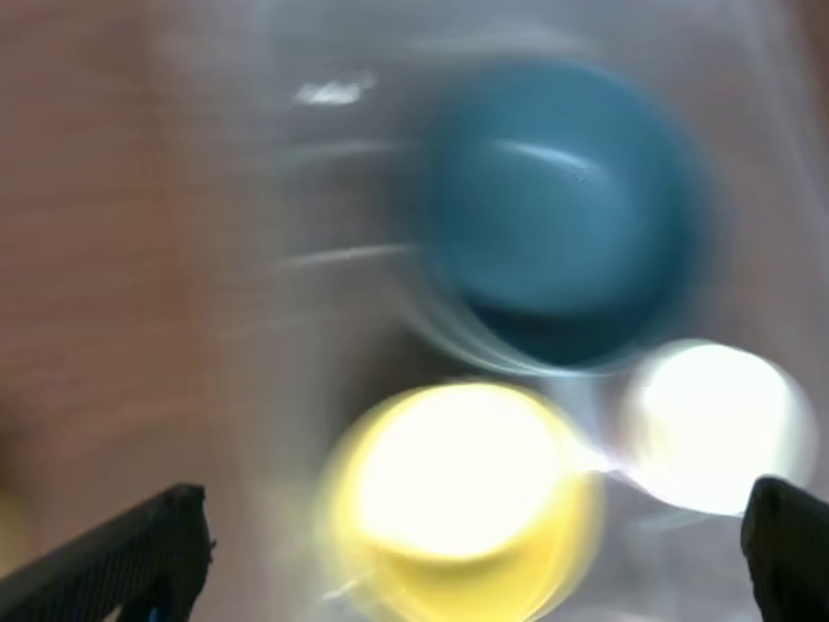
If the gripper were to line up with the yellow bowl at <505, 586>, would it shift left or right?
=> right
How far must you still advance to be level with the yellow bowl at <505, 586>, in centimeters?
=> approx. 12.8 centimeters
What's the remaining forward stroke to the dark blue bowl at <562, 209>, in centimeters?
=> approx. 27.7 centimeters
Which way, and how far, should the hand shift sideways to be centered on the dark blue bowl at <562, 209>, in centimeters?
=> right by 6.1 centimeters
